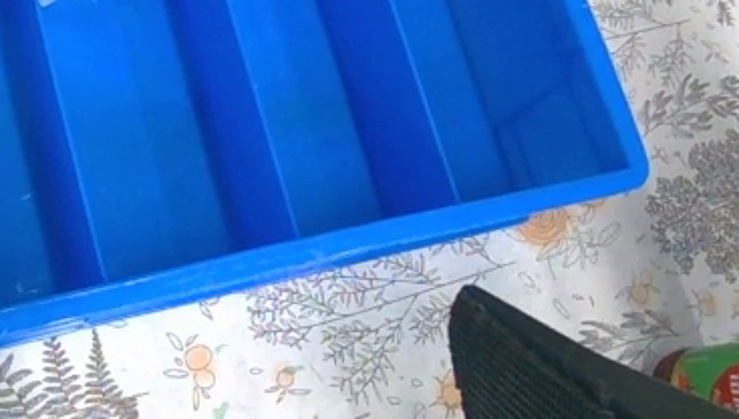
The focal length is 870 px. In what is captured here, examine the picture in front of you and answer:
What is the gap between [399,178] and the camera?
432 mm

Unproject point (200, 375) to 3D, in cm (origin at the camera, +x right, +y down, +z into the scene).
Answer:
(-7.7, 7.5, 38.8)

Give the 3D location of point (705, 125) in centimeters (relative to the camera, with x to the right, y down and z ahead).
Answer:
(20.4, -5.2, 58.0)

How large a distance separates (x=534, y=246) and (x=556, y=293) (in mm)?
27

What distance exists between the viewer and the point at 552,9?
444 millimetres

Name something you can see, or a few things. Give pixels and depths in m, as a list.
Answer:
- blue tray (220, 270): 0.314 m

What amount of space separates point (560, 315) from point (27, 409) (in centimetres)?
28.3

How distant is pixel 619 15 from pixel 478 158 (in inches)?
6.28

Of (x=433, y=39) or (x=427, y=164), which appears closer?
(x=427, y=164)

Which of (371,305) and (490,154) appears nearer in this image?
(371,305)

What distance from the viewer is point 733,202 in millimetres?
573

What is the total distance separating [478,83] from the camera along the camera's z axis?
19.58 inches

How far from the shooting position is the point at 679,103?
0.576 metres

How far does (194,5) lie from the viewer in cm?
40.3

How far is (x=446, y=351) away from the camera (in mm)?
451

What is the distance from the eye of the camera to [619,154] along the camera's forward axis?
42.6 centimetres

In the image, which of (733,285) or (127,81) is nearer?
(127,81)

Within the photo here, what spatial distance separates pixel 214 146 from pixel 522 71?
0.550 feet
